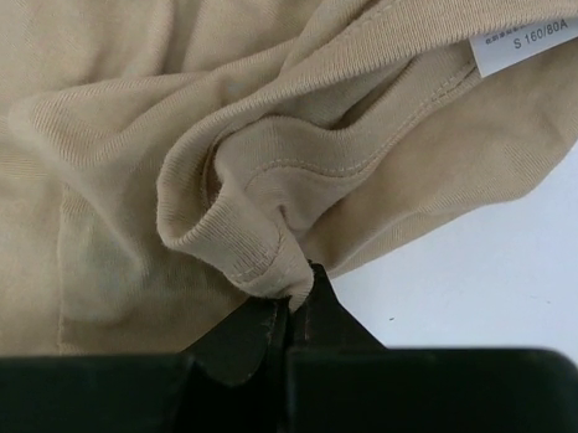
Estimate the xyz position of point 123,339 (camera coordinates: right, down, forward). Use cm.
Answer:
(-5.1, 3.8, 15.5)

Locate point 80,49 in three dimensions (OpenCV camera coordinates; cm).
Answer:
(-5.5, -4.4, 13.1)

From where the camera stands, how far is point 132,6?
128 millimetres

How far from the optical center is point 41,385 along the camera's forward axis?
0.03m

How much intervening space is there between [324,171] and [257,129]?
0.02 m

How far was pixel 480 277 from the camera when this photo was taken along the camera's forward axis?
168mm

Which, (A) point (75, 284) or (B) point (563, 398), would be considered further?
(A) point (75, 284)

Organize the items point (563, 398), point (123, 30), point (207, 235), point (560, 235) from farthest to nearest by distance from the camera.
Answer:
point (560, 235), point (123, 30), point (207, 235), point (563, 398)

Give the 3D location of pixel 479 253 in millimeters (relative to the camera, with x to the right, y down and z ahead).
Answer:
(66, 13, 165)

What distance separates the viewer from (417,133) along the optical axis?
13.7 centimetres

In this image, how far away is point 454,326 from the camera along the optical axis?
177 mm

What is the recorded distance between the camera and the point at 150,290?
0.14m

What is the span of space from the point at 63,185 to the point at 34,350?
0.06m

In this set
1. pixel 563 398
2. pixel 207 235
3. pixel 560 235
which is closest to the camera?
pixel 563 398

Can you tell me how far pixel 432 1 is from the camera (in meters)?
0.10

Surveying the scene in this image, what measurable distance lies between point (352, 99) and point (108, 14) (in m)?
0.07

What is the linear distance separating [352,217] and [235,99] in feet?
0.16

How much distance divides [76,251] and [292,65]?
0.08m

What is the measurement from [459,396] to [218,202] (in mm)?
83

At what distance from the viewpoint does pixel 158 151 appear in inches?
5.01

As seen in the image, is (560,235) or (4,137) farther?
(560,235)

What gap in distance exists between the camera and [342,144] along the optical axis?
0.13 metres
